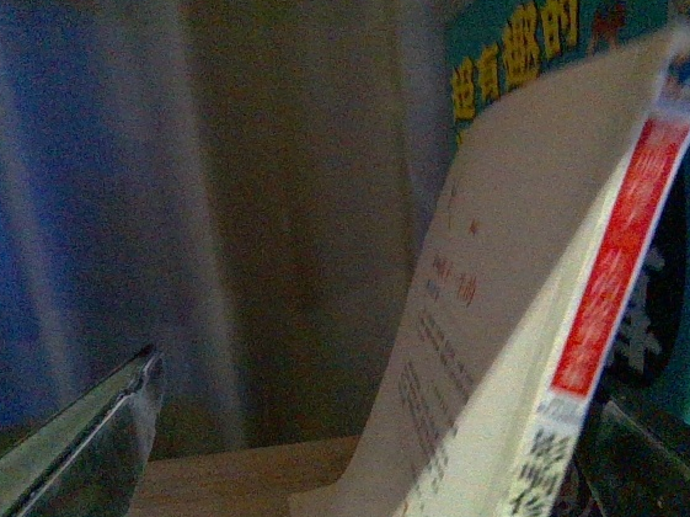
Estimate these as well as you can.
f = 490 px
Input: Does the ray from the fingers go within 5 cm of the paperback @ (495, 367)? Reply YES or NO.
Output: YES
